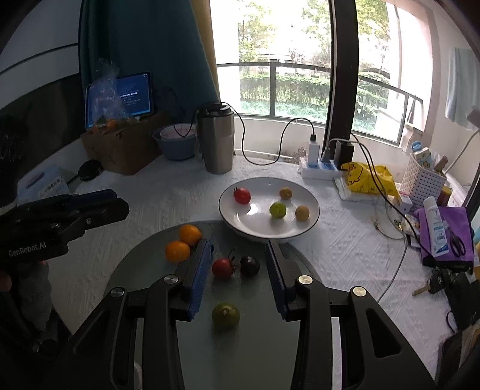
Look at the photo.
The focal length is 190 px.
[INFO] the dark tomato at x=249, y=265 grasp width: 25mm
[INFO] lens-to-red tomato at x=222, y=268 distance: 221mm
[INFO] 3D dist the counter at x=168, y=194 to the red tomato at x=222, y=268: 239mm
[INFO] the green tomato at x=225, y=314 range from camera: 166mm
